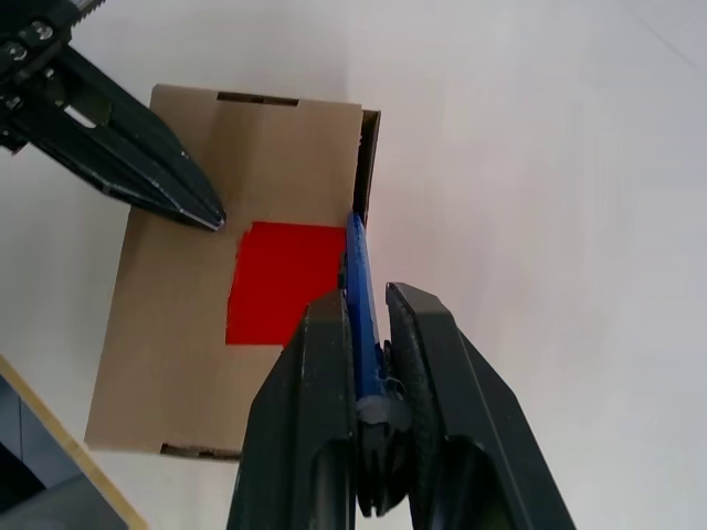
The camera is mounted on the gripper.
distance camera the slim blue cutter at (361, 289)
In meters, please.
0.098 m.
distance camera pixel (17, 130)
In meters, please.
0.133 m.
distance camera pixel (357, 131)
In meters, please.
0.162 m.
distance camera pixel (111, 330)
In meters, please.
0.144 m.
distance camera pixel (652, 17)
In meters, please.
0.265 m.
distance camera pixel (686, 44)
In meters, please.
0.263 m.
